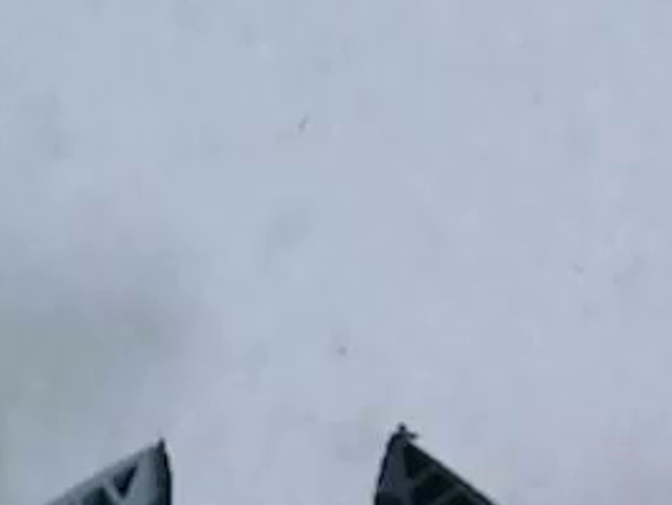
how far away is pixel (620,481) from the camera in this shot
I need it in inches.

Somewhere near 6.2 in.

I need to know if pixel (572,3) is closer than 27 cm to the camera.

Yes

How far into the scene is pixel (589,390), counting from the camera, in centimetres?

I'd say 15.7 cm.

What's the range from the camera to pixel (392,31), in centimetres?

Approximately 15.5 cm.

